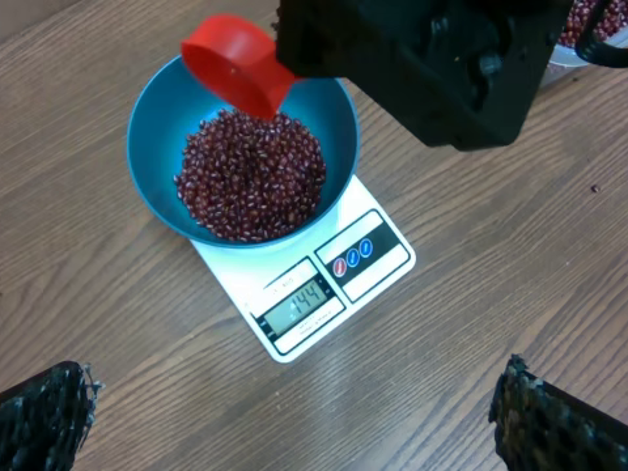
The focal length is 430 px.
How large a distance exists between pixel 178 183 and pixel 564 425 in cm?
32.2

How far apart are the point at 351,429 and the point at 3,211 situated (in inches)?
14.60

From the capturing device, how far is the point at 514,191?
1.352 feet

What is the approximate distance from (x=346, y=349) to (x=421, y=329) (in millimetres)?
69

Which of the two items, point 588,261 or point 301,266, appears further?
point 588,261

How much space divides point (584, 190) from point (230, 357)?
36.6cm

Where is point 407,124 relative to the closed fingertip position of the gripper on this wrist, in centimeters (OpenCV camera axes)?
(3.0, -6.3, 1.9)

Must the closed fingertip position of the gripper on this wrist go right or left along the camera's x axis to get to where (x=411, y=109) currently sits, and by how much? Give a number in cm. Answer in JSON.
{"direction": "right", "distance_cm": 2.9}

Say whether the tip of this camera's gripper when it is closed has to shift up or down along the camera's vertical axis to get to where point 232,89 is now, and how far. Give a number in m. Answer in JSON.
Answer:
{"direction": "up", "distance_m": 0.121}

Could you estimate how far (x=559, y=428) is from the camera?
0.249 feet

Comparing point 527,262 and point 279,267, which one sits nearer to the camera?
point 279,267

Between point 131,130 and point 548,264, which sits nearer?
point 131,130

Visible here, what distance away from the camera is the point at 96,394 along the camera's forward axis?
34.4 centimetres

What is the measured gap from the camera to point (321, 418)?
13.77 inches

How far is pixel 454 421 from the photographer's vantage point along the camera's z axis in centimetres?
35.5

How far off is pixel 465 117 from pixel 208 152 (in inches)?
11.27

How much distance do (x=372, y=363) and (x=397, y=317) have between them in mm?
45

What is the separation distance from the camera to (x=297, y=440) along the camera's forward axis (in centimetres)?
34.4

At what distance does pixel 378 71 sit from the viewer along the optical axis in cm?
9.7

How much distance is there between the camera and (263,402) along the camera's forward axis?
35.0 centimetres

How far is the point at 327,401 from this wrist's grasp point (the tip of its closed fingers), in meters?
0.279

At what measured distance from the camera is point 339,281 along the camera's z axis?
1.191 ft

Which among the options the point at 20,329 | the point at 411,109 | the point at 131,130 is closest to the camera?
the point at 411,109

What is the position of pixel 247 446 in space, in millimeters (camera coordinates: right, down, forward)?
(-54, 172, 341)

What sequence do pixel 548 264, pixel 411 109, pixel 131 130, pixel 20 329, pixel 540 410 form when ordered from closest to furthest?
pixel 540 410 → pixel 411 109 → pixel 131 130 → pixel 20 329 → pixel 548 264

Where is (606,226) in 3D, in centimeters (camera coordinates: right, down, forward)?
(27.4, -0.8, 40.7)

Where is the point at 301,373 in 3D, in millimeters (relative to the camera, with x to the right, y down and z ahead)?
(-11, 117, 358)
